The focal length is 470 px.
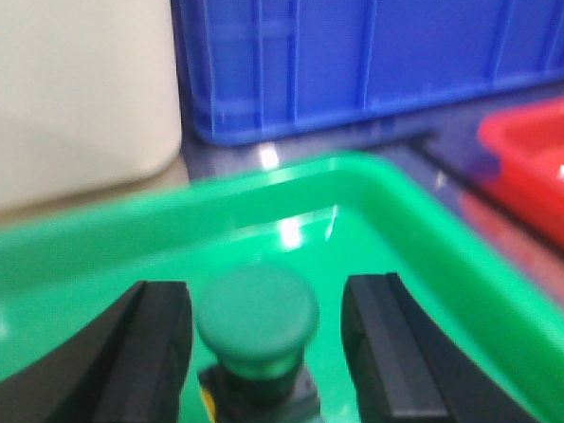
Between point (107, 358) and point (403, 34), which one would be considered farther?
point (403, 34)

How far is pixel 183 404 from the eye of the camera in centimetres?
20.6

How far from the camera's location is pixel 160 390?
3.17 inches

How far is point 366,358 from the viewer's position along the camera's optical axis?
92mm

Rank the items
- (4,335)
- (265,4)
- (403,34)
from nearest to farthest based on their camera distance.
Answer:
(4,335) → (265,4) → (403,34)

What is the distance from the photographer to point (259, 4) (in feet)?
1.068

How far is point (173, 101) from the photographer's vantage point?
0.339 meters

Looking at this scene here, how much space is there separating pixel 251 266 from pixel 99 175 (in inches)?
8.22

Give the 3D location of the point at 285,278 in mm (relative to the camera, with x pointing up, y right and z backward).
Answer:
(-22, 1, -155)

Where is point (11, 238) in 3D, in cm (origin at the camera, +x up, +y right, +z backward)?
(-1.4, -14.4, -24.8)

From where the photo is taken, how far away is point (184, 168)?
0.360m

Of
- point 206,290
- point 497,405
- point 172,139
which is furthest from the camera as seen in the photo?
point 172,139

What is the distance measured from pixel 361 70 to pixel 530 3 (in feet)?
0.560

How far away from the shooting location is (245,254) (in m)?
0.279

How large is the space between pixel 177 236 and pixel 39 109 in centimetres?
11.6

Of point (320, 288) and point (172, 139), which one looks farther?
point (172, 139)

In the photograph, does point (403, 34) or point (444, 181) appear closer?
point (444, 181)

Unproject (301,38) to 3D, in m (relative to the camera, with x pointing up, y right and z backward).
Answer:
(0.132, 0.015, -0.353)

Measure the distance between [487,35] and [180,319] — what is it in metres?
0.419

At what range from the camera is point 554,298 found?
0.838ft

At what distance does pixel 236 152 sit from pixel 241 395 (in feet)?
0.811

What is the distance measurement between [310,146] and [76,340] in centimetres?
31.7

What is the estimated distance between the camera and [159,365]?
8.6 cm
